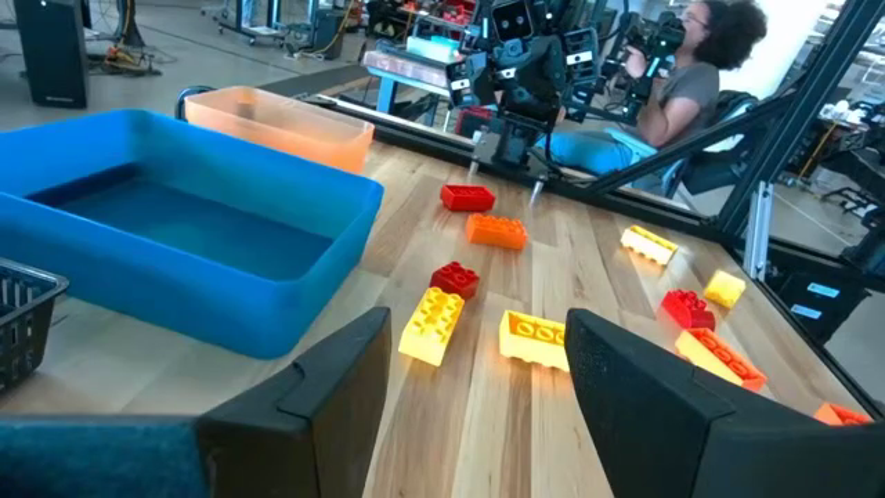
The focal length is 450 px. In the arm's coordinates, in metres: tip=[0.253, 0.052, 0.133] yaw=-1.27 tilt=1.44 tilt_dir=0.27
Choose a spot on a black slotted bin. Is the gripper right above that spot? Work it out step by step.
Black slotted bin: at (32, 288)
Spot straight below the gripper: below the picture
Error right in the picture ≈ -0.201 m
Error up in the picture ≈ 0.101 m
Picture right, in the arm's axes = (cos(yaw), sin(yaw)) = (cos(-1.27), sin(-1.27)) = (0.296, -0.955)
Picture up, in the arm's axes = (-sin(yaw), cos(yaw)) = (0.955, 0.296)
Move = error right * picture right + error up * picture up = -0.201 * (0.296, -0.955) + 0.101 * (0.955, 0.296) = (0.037, 0.222) m
New position = tip + move = (0.253, 0.052) + (0.037, 0.222) = (0.290, 0.274) m
Length of the move = sqrt(0.037^2 + 0.222^2) = 0.225 m
Lined up (within 0.02 m)? 0.225 >= 0.02, so no
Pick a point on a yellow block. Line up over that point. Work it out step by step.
Yellow block: at (429, 329)
Spot straight below the gripper: below the picture
Error right in the picture ≈ 0.008 m
Error up in the picture ≈ 0.165 m
Picture right, in the arm's axes = (cos(yaw), sin(yaw)) = (cos(-1.27), sin(-1.27)) = (0.296, -0.955)
Picture up, in the arm's axes = (-sin(yaw), cos(yaw)) = (0.955, 0.296)
Move = error right * picture right + error up * picture up = 0.008 * (0.296, -0.955) + 0.165 * (0.955, 0.296) = (0.160, 0.041) m
New position = tip + move = (0.253, 0.052) + (0.160, 0.041) = (0.413, 0.093) m
Length of the move = sqrt(0.160^2 + 0.041^2) = 0.165 m
Lined up already (within 0.02 m)? 0.165 >= 0.02, so no
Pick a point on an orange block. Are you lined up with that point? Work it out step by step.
Orange block: at (492, 230)
Spot straight below the gripper: below the picture
Error right in the picture ≈ 0.073 m
Error up in the picture ≈ 0.361 m
Picture right, in the arm's axes = (cos(yaw), sin(yaw)) = (cos(-1.27), sin(-1.27)) = (0.296, -0.955)
Picture up, in the arm's axes = (-sin(yaw), cos(yaw)) = (0.955, 0.296)
Move = error right * picture right + error up * picture up = 0.073 * (0.296, -0.955) + 0.361 * (0.955, 0.296) = (0.366, 0.037) m
New position = tip + move = (0.253, 0.052) + (0.366, 0.037) = (0.619, 0.089) m
Length of the move = sqrt(0.366^2 + 0.037^2) = 0.368 m
Lined up (within 0.02 m)? 0.368 >= 0.02, so no
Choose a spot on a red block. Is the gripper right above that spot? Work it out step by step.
Red block: at (457, 278)
Spot straight below the gripper: below the picture
Error right in the picture ≈ 0.030 m
Error up in the picture ≈ 0.242 m
Picture right, in the arm's axes = (cos(yaw), sin(yaw)) = (cos(-1.27), sin(-1.27)) = (0.296, -0.955)
Picture up, in the arm's axes = (-sin(yaw), cos(yaw)) = (0.955, 0.296)
Move = error right * picture right + error up * picture up = 0.030 * (0.296, -0.955) + 0.242 * (0.955, 0.296) = (0.240, 0.043) m
New position = tip + move = (0.253, 0.052) + (0.240, 0.043) = (0.493, 0.095) m
Length of the move = sqrt(0.240^2 + 0.043^2) = 0.244 m
Lined up (within 0.02 m)? 0.244 >= 0.02, so no
